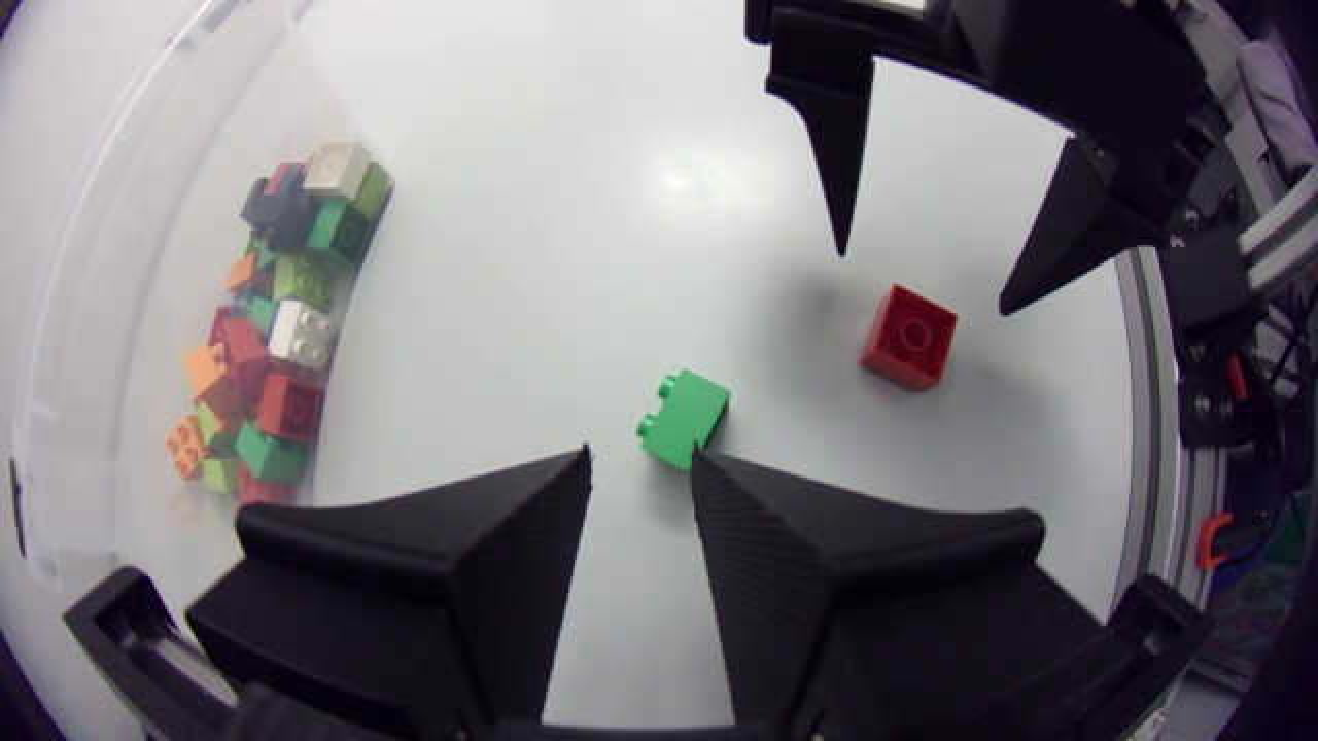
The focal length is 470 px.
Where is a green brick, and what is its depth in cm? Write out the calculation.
Location: (680, 429)
Edges: (662, 457), (703, 379)
Apparent size = √((703 − 662)² + (457 − 379)²) = 88 px
Actual size ≈ 3.1 cm
Depth = focal length × actual size / apparent size = 470 × 3.1 / 88 = 16.6 cm
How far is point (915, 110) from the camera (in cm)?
21.6
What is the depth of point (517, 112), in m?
0.26
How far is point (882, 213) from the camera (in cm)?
20.1
